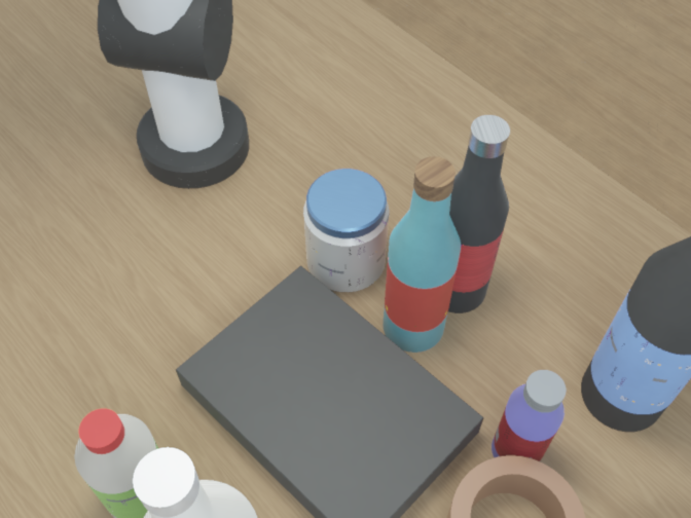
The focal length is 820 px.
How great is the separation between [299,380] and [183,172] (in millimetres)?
277

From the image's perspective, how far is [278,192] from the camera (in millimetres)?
891

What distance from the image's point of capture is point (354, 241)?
2.449 feet

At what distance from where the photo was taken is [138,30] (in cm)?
74.0

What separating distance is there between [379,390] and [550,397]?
0.16m

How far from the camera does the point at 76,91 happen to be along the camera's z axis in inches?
38.45

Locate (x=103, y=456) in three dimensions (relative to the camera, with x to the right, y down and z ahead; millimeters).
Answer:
(-176, 144, 596)

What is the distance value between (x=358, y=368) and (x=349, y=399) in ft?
0.10

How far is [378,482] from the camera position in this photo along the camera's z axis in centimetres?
67.5

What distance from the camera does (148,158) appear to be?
87.6 centimetres

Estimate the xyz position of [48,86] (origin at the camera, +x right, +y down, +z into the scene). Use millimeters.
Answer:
(-354, -206, 981)

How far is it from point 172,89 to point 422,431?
15.93 inches

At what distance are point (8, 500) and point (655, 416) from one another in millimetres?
564

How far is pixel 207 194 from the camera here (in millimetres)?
890

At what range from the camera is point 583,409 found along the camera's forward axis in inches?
29.49

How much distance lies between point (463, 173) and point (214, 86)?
1.000 ft

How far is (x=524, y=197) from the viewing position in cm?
88.8

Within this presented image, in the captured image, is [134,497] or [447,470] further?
[447,470]

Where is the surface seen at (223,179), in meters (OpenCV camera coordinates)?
(-0.133, -0.087, 0.894)
